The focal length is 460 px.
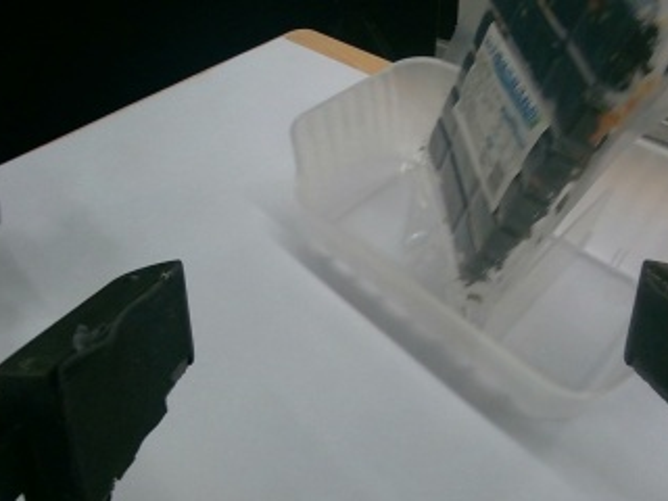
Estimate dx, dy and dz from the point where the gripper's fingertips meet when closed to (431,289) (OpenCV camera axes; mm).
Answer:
(50, 20, 198)

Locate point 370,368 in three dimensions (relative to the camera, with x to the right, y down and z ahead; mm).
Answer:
(23, 72, 275)

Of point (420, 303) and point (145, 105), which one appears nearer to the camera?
point (420, 303)

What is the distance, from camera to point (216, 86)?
511 mm

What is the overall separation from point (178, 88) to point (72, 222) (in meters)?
0.206

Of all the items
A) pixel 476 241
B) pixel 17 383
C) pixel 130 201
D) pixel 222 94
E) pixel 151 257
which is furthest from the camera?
pixel 222 94

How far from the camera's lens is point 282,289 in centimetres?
32.3

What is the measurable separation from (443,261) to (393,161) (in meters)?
0.106

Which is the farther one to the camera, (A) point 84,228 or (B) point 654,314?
(A) point 84,228

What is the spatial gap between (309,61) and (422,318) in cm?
36.9

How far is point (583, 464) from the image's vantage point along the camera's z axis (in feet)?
0.736

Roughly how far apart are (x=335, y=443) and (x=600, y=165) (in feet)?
0.632

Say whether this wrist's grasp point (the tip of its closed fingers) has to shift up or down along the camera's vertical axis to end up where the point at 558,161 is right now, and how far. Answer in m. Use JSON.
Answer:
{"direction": "up", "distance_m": 0.045}

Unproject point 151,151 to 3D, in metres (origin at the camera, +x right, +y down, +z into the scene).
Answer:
(-0.172, -0.094, 0.444)

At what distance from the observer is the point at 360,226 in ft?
1.156

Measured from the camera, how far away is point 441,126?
0.313 m

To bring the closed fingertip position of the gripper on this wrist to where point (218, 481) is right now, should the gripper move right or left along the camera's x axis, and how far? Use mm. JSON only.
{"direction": "left", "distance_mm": 79}

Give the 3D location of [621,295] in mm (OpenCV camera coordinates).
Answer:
(192, 30, 288)

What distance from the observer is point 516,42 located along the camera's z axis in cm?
21.9

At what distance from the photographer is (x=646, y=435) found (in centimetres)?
22.9

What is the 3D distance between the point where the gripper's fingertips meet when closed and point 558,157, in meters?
0.120

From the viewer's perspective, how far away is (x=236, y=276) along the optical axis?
0.335 m

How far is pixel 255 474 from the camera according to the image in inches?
9.67

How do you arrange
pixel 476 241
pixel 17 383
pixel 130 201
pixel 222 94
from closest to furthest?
1. pixel 17 383
2. pixel 476 241
3. pixel 130 201
4. pixel 222 94

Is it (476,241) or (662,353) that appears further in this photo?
(476,241)

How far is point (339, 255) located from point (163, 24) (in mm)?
1187

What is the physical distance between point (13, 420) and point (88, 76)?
1.341 meters
